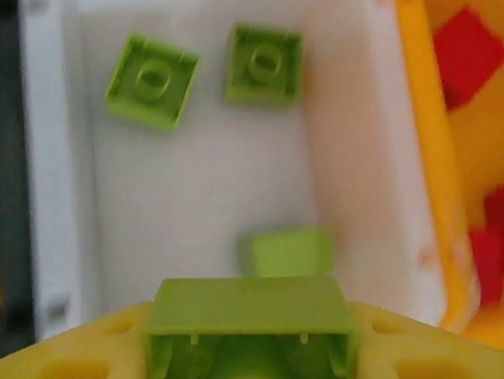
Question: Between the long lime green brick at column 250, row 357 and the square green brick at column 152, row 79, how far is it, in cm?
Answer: 14.9 cm

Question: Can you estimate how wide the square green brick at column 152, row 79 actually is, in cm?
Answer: 3.1 cm

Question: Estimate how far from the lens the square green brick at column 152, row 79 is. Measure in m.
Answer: 0.207 m

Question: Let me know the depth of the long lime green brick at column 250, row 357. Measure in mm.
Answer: 77 mm

